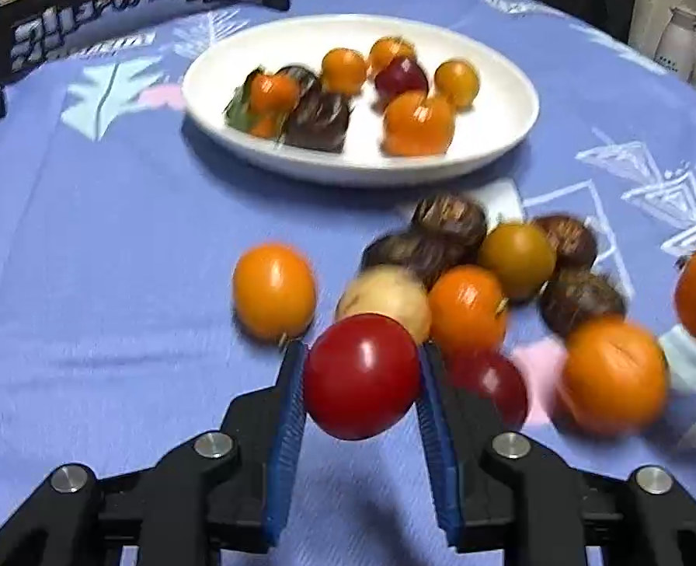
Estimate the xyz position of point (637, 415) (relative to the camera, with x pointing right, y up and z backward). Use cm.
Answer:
(10.7, -5.2, -15.0)

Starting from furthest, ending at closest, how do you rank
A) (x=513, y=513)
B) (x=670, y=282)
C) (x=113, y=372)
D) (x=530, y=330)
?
1. (x=670, y=282)
2. (x=530, y=330)
3. (x=113, y=372)
4. (x=513, y=513)

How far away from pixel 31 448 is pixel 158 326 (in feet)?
0.267

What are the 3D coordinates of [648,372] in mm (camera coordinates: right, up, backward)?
(111, -36, -151)

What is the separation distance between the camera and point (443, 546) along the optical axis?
143mm

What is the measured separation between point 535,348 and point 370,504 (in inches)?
4.02

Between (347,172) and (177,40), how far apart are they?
0.350 metres

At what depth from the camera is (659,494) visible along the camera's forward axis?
62 mm

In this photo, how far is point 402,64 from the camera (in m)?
0.308

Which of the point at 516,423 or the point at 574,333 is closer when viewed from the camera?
the point at 516,423

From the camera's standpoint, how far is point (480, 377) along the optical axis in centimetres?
15.8

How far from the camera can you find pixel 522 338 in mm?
207

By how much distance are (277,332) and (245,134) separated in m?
0.150

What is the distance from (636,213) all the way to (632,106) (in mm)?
191

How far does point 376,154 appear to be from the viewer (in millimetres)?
291

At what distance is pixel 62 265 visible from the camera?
0.733ft

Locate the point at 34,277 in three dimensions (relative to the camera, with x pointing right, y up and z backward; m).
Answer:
(-0.167, -0.001, -0.216)

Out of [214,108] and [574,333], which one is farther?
[214,108]

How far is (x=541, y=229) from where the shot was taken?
0.231 meters

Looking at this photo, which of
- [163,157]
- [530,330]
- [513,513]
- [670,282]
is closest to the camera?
[513,513]

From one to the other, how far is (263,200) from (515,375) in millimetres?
170

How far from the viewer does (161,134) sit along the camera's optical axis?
1.024 feet

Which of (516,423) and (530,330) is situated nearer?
(516,423)
